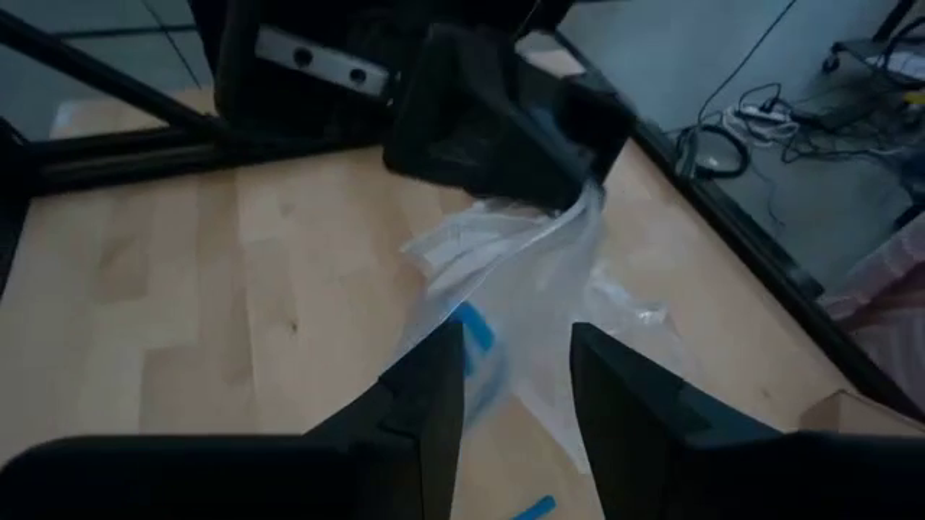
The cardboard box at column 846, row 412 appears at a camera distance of thirty-six centimetres.
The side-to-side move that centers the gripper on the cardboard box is twenty-nine centimetres right.
